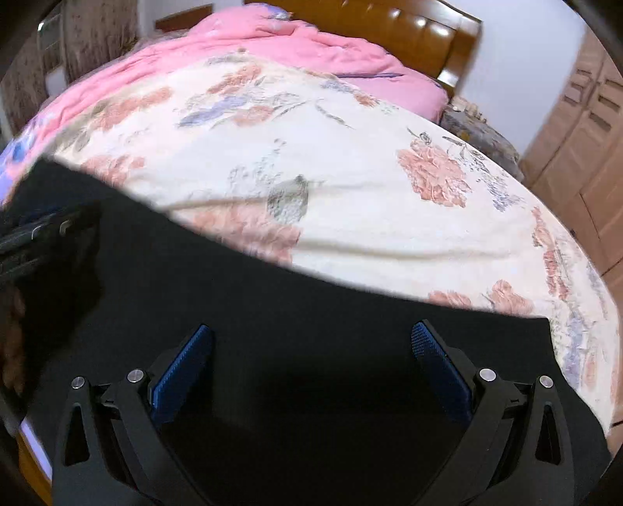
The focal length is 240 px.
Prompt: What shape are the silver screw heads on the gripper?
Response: Round

Prompt: How far from the camera would you say point <359, 240> is (m)?
Response: About 0.155 m from the camera.

Prompt: How long would a straight line from the cream floral sheet seen at <370, 195> to point <352, 454> be (m)?
Response: Around 0.172 m.

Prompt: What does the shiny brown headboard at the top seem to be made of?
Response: Wood

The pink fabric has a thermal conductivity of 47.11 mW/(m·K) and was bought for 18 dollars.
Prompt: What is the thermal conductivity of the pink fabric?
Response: 47.11 mW/(m·K)

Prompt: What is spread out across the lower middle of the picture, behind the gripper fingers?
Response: A black cloth

Prompt: What's the depth of the cream floral sheet seen at <370, 195> in this frame (m)?
Response: Roughly 0.180 m from the viewpoint.

Prompt: how about point <125, 159>, is it farther than 0.4 m from the camera
Write 1 for yes and 0 for no.
Response: 0

